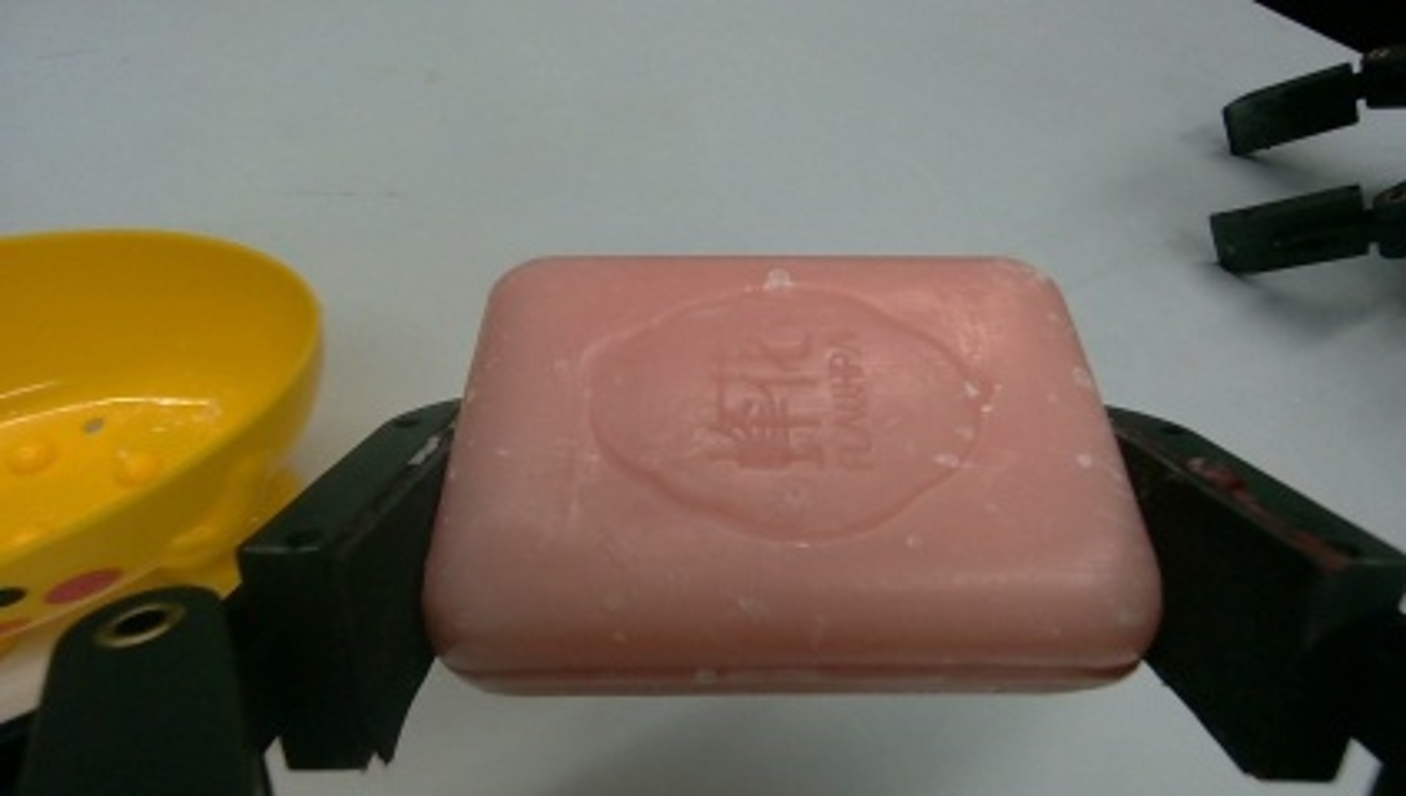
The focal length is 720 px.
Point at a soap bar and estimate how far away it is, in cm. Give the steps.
Position in the image: (787, 492)
Endpoints: (449, 475), (1125, 475)
Size in the image = 1125 - 449 = 676 px
Real size ~ 6.7 cm
Depth = focal length * real size / size in the image = 720 * 6.7 / 676 = 7.1 cm
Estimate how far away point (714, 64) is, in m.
0.303
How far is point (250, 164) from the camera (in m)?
0.241
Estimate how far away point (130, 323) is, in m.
0.152
